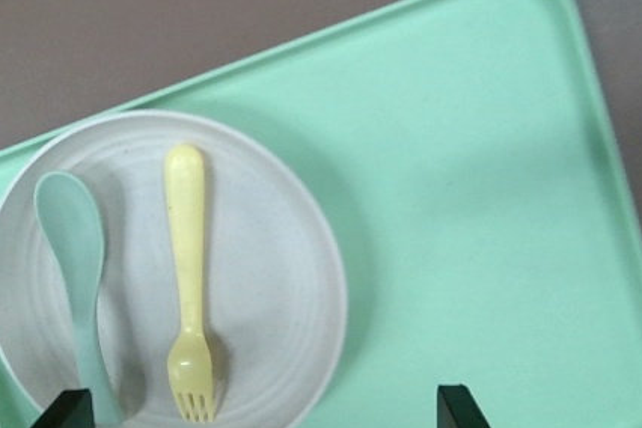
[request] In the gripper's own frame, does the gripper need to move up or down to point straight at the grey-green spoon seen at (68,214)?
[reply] up
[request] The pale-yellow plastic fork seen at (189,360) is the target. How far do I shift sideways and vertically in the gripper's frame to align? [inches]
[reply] left 2.0, down 2.2
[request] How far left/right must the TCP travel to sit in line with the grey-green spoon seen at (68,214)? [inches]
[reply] left 4.5
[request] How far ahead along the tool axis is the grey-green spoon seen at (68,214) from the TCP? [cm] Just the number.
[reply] 15.4
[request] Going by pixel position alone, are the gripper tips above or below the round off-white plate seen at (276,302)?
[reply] below
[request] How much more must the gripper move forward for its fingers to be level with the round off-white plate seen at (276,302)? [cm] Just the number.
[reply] 15.6
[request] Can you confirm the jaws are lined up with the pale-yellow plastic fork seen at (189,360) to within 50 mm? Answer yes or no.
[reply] no
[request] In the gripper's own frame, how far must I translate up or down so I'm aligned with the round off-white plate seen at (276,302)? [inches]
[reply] down 0.9
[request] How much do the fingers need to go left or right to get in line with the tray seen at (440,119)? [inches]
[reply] right 3.2
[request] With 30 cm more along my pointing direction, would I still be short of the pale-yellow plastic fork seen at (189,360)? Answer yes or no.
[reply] no
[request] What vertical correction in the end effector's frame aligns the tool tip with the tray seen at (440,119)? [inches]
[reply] up 3.0
